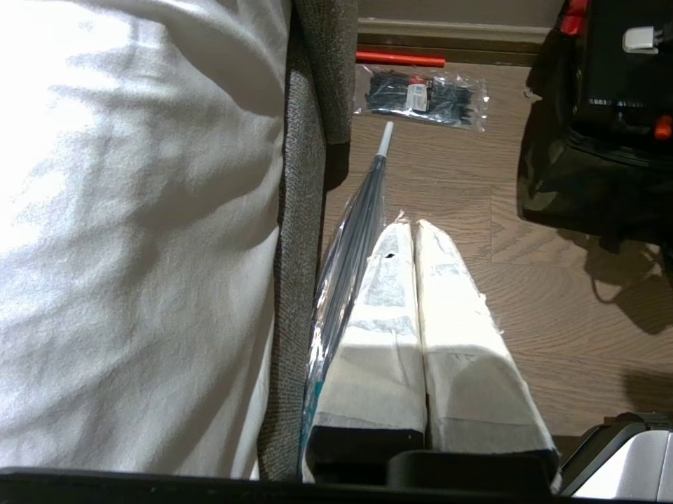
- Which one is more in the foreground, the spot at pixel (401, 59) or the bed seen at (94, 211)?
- the bed seen at (94, 211)
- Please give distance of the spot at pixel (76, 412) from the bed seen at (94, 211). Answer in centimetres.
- roughly 6.5 centimeters
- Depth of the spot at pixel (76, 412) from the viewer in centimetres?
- roughly 14.9 centimeters
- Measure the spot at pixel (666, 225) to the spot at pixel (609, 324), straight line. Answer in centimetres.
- roughly 16.2 centimeters
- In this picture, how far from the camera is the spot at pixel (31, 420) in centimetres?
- roughly 13.7 centimeters
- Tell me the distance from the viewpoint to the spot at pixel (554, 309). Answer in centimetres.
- roughly 66.7 centimeters
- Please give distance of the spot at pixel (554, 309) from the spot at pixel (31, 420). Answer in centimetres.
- roughly 67.3 centimeters
